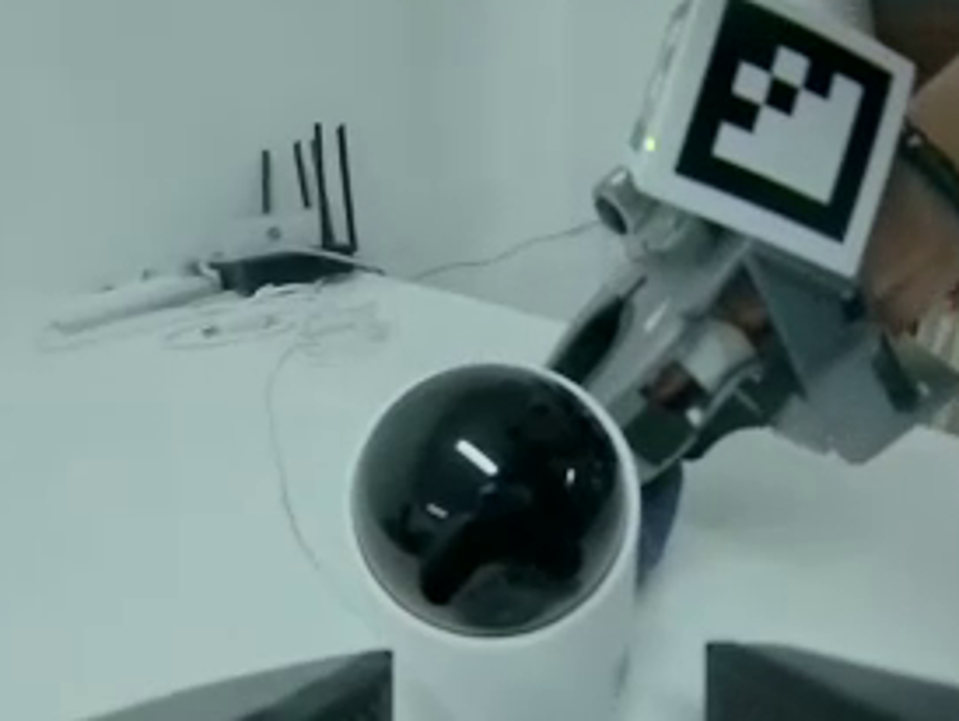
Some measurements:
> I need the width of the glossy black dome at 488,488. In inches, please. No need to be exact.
2 in
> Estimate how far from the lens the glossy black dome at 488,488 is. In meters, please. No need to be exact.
0.10 m
